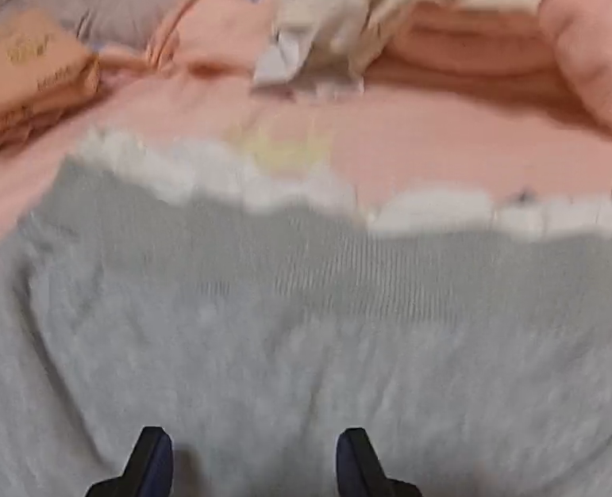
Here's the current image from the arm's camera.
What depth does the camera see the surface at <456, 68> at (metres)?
0.332
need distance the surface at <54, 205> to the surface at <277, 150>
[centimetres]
13.5
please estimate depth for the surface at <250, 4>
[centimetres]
40.5
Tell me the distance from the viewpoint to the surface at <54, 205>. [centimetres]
23.7
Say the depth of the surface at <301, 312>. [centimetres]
17.0
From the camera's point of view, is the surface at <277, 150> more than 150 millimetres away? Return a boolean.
True
